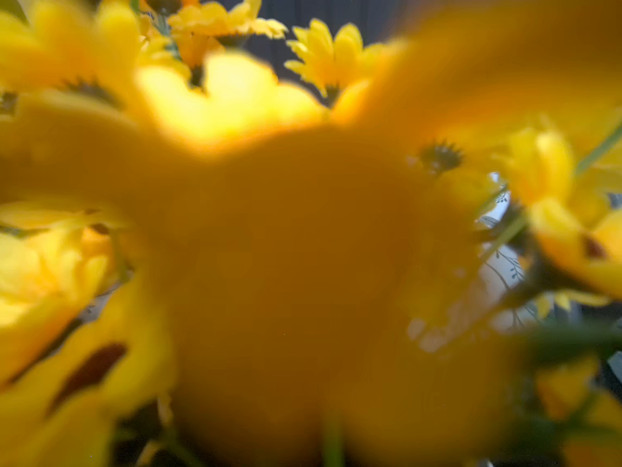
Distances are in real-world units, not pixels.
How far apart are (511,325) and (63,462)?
108mm

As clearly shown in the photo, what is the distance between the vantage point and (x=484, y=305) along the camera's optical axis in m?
0.07

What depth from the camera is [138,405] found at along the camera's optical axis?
0.07 meters

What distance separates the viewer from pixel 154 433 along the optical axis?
0.07 metres

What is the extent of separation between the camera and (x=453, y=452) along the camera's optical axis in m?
0.06

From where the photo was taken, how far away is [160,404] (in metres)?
0.07

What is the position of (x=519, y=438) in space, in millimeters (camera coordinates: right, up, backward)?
(47, -44, -63)

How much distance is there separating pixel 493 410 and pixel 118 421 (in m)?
0.09

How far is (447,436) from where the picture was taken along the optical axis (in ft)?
0.21

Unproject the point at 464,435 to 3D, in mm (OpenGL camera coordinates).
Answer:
(35, -43, -63)

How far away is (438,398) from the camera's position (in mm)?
65

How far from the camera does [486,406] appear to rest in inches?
2.52

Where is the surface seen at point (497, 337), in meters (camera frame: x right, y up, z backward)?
(0.046, -0.024, -0.069)

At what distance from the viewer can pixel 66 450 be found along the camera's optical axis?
2.35 inches
